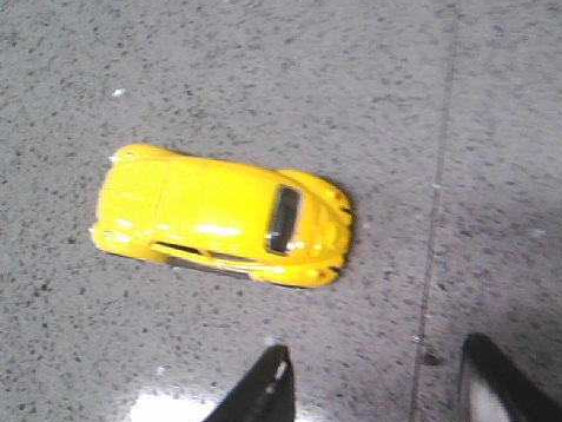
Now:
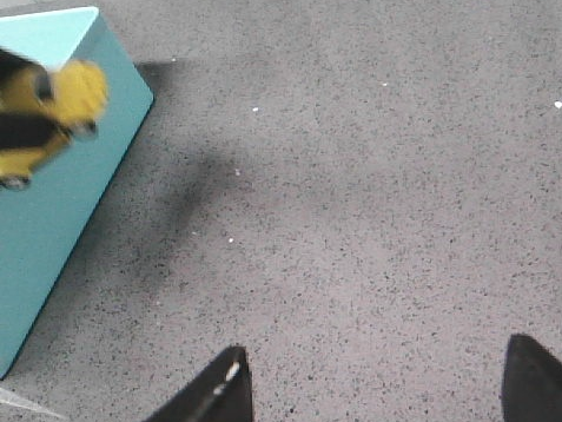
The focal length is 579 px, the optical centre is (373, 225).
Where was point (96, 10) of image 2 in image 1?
out of view
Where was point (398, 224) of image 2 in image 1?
[212, 9]
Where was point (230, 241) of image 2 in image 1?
out of view
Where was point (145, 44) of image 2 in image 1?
out of view
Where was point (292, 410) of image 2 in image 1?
[45, 288]
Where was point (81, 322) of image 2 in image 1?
out of view
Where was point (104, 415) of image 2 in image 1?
out of view
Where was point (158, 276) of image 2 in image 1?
out of view
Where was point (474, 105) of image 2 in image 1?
out of view
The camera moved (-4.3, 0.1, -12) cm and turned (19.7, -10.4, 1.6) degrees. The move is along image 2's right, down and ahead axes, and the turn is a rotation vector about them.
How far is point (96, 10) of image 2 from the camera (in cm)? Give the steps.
Match in image 1: out of view, so can't triangulate
Depth by eye ≈ 50.5 cm
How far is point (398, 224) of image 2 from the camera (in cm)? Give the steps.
Match in image 1: (212, 9)
Lens distortion: small
With the camera's turn undone = (212, 9) rotated by (-19.7, 10.4, -1.6) degrees = (325, 224)
Disparity in x = 325 - 398 = -73 px
Pixels from centre = 325 - 373 = -48 px
Depth = (focal length · move right - pixels from centre · move ahead) / disparity = (579 · (-4.3) - (-48) · (-12)) / (-73) = (-2489.7 - 576) / (-73) = -3065.7 / (-73) = 42.0 cm
